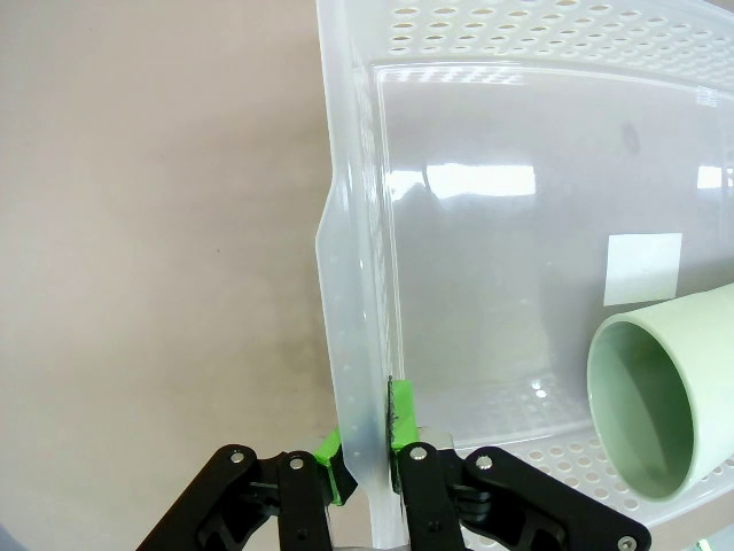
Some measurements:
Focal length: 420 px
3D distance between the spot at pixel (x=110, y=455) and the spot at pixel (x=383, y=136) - 25.8 centimetres
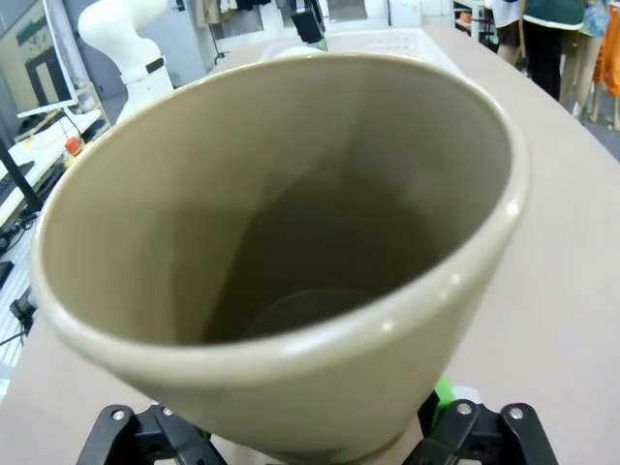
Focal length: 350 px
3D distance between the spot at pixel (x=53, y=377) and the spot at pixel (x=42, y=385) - 1.5 centimetres
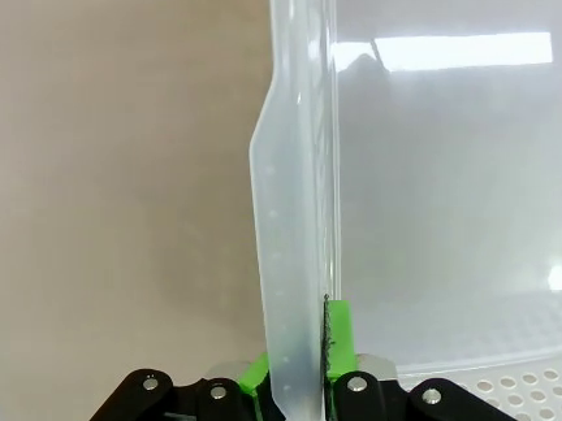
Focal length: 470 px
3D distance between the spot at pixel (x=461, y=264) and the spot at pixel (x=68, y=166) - 16.9 centimetres
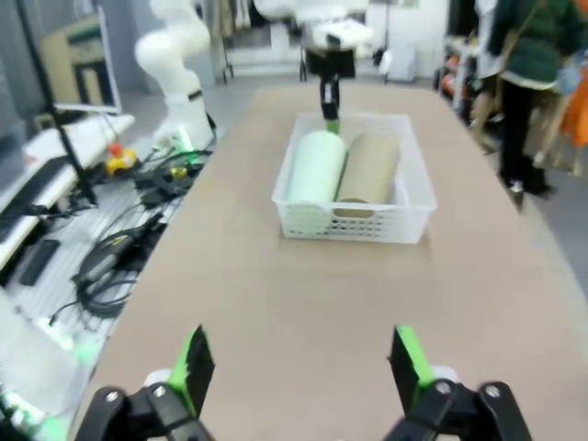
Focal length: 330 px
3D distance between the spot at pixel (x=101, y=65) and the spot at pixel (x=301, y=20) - 76.7 centimetres
